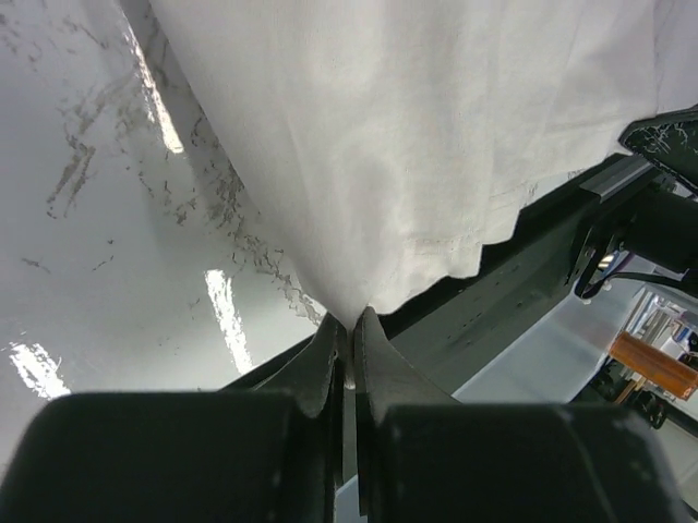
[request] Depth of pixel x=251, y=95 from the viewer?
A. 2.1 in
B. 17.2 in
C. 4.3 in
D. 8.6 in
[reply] C
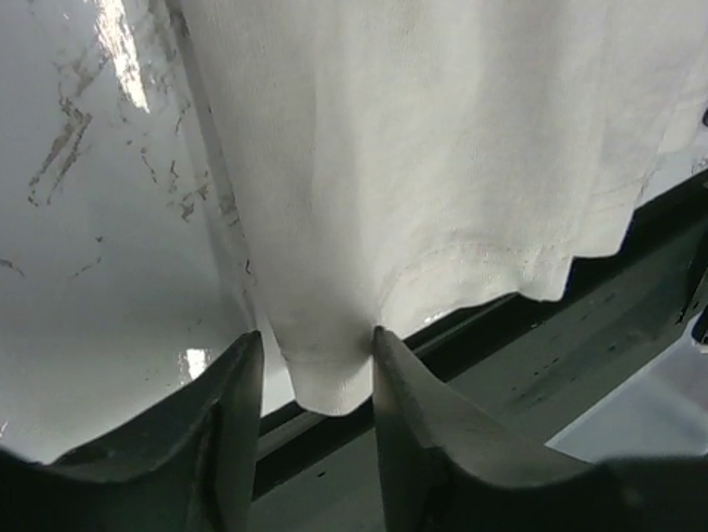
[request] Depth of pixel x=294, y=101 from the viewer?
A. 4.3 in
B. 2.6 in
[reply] A
